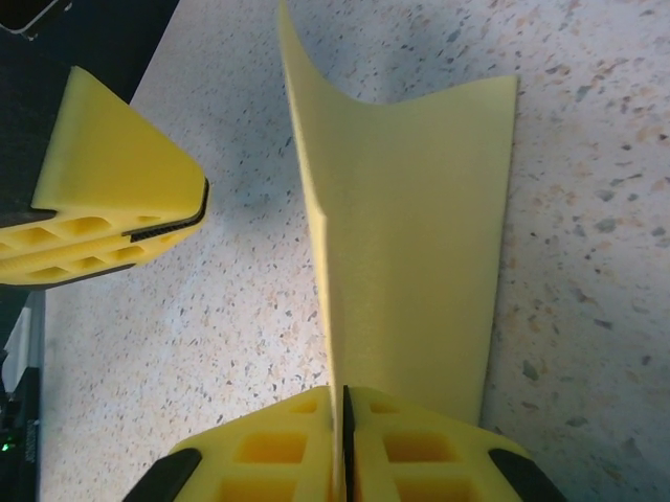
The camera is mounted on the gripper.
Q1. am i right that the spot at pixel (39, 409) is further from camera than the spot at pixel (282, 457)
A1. yep

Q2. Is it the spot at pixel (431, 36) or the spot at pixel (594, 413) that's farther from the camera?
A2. the spot at pixel (431, 36)

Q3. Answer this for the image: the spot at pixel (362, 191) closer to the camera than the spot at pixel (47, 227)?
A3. nope

